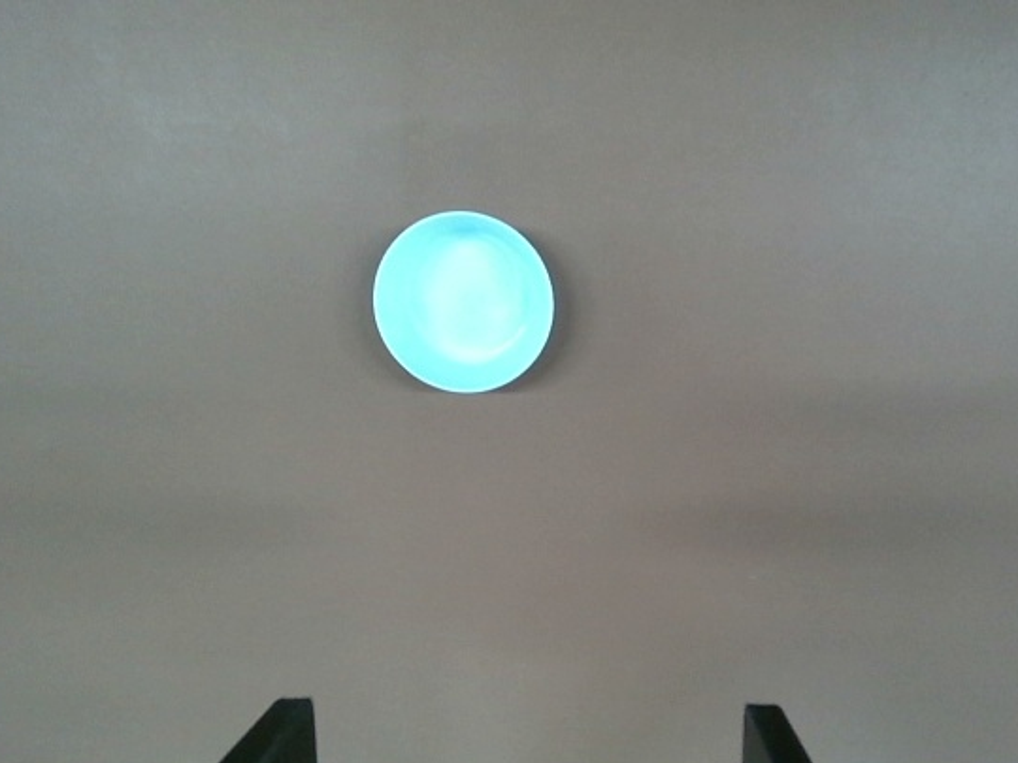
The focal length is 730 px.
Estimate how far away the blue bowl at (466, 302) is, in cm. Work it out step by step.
Actual size ≈ 12.2 cm
Edge pixels: (372, 302), (555, 302)
Apparent size = 555 − 372 = 183 px
Distance from the camera = focal length × actual size / apparent size = 730 × 12.2 / 183 = 48.7 cm
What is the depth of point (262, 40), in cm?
47.4
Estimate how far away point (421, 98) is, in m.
0.49
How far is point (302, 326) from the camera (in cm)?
52.9
